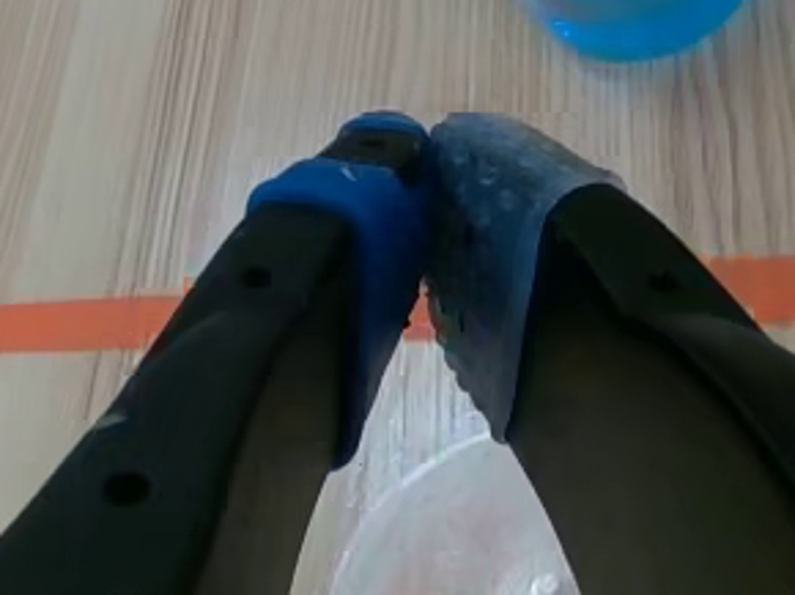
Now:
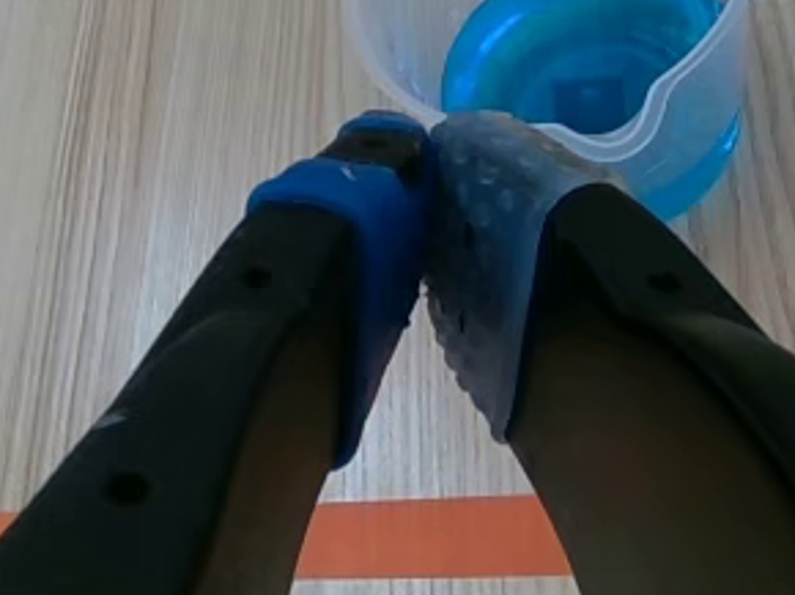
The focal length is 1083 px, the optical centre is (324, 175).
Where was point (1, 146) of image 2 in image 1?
[119, 4]
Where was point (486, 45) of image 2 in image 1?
out of view
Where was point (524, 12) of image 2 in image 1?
out of view
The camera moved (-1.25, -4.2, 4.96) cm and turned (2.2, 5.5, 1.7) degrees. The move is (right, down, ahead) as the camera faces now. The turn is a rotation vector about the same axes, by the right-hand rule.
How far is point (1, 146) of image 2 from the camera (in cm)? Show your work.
Match in image 1: (119, 4)
Lens distortion: small
Without the rotation = (119, 4) rotated by (-2.2, -5.5, -1.7) degrees = (6, 51)
Parallax in y = 51 - 146 = -95 px
Pixels from centre = 51 - 175 = -124 px
Depth = (focal length · move down - pixels from centre · move ahead) / parallax = (1083 · (-4.2) - (-124) · 4.96) / (-95) = (-4548.6 - (-615.04)) / (-95) = -3933.56 / (-95) = 41.4 cm
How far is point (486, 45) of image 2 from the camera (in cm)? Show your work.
Match in image 1: out of view, so can't triangulate
Depth by eye ≈ 30.3 cm
